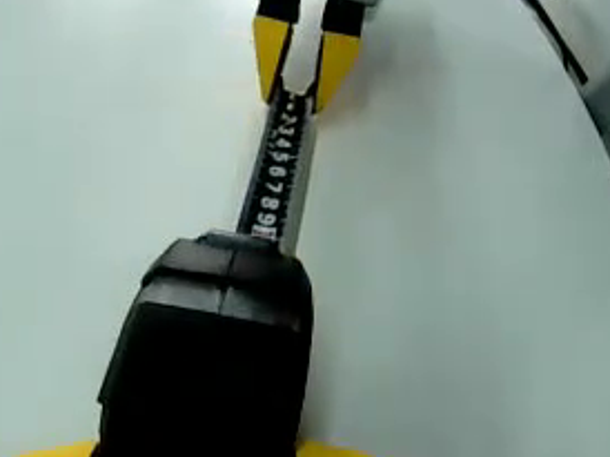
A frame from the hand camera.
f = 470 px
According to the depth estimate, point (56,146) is 23.2 cm from the camera.
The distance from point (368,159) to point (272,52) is 8.1 cm.
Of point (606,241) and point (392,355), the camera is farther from point (606,241).
